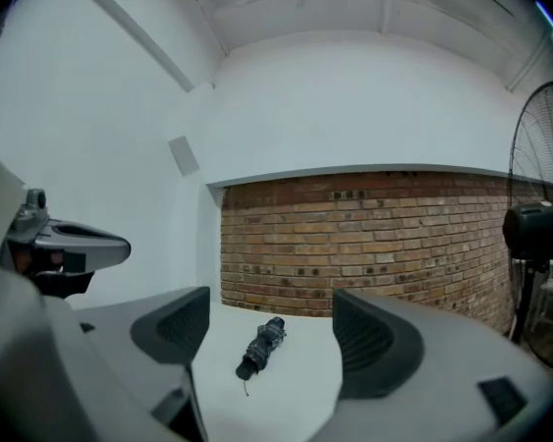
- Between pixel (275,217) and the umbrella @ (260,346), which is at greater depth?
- I think pixel (275,217).
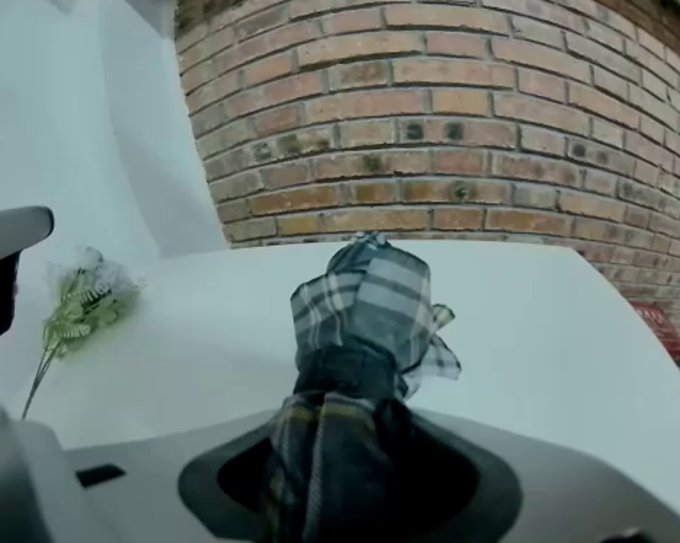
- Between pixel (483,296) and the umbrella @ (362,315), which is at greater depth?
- I think pixel (483,296).
